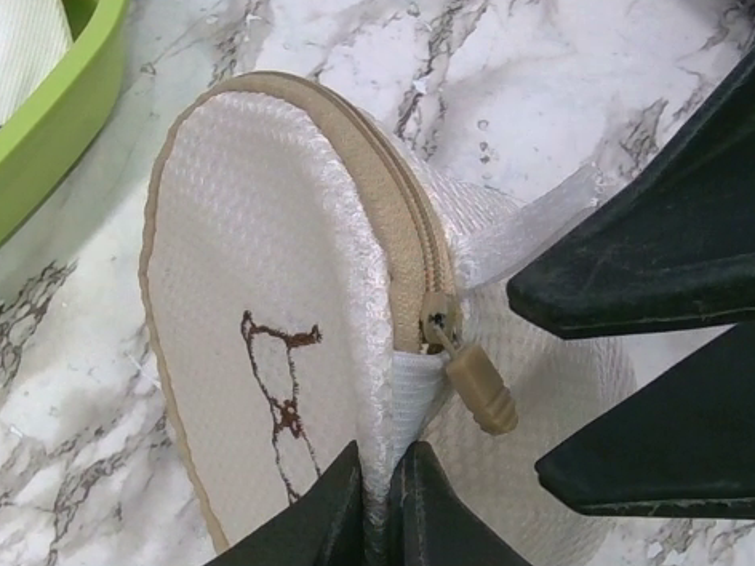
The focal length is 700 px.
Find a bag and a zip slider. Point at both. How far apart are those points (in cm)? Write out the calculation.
Bag: at (333, 256), depth ≈ 13.3 cm
Zip slider: at (474, 376), depth ≈ 11.9 cm
Offset in the image plane ≈ 3.4 cm
Depth offset = 13.3 - 11.9 = 1.4 cm
Distance = sqrt(offset in the image plane^2 + depth offset^2) = sqrt(3.4^2 + 1.4^2) = 3.7 cm
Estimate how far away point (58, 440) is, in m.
0.30
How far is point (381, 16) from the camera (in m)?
0.35
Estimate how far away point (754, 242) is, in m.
0.09
